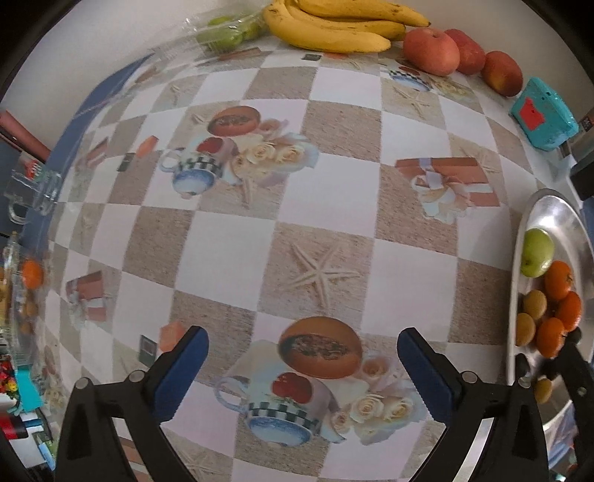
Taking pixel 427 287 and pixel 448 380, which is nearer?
pixel 448 380

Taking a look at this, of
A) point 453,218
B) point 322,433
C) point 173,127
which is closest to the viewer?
point 322,433

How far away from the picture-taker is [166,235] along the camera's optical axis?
0.160 m

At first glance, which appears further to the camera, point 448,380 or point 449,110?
point 449,110

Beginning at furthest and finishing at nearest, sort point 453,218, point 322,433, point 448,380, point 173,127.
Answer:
point 173,127, point 453,218, point 322,433, point 448,380

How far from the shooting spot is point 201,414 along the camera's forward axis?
0.428 feet

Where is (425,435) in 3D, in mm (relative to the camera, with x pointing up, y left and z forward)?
(-132, -95, 115)

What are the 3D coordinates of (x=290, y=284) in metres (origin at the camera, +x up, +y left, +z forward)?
(-0.015, 0.007, 0.145)

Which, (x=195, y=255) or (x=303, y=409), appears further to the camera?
(x=195, y=255)

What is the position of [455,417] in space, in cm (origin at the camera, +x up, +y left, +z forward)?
(-4.9, -4.8, 4.6)

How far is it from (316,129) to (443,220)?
12.4 centimetres

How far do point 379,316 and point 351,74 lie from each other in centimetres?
23.6

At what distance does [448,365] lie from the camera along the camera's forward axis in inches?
2.78

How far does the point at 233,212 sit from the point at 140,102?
0.863 feet

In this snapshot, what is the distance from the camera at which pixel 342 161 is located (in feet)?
0.522

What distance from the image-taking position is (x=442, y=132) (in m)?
0.158

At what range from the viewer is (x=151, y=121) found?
0.191m

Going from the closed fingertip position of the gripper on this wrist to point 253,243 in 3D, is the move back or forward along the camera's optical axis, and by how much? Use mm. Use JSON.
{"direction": "forward", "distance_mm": 22}

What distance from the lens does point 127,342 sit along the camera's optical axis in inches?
5.71

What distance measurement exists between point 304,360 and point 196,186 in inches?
6.13

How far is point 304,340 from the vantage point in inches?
5.43

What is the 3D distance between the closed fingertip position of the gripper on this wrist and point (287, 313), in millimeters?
14

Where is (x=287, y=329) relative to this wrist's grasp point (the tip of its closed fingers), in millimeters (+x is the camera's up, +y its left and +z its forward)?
(-9, 8, 10)

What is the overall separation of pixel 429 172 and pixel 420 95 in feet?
0.353

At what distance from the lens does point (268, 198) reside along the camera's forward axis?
0.158 metres

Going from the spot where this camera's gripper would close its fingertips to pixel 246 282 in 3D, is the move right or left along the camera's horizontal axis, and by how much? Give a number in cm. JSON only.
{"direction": "left", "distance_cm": 3.6}

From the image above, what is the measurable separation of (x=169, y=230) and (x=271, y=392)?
14.4cm
